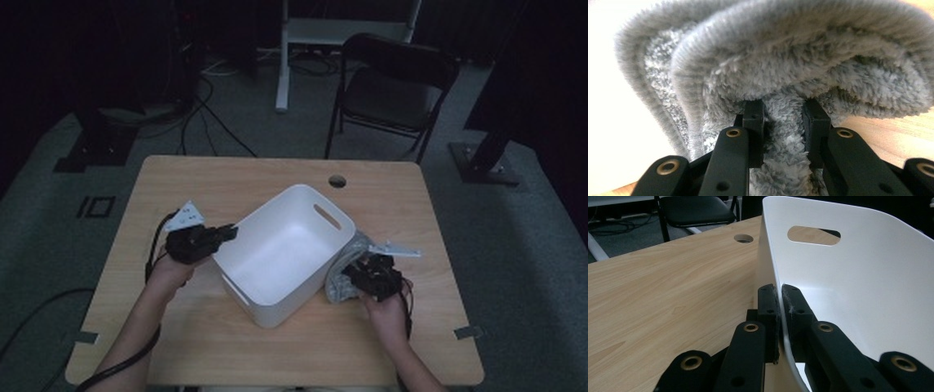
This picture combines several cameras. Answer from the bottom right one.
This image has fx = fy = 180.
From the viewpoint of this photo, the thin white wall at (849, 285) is 30.0 centimetres away.
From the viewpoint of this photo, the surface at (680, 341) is 22.5 centimetres away.
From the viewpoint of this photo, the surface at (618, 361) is 19.8 centimetres away.
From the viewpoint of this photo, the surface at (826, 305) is 29.4 centimetres away.
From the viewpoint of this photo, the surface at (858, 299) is 28.6 centimetres away.
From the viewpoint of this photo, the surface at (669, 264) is 33.6 centimetres away.
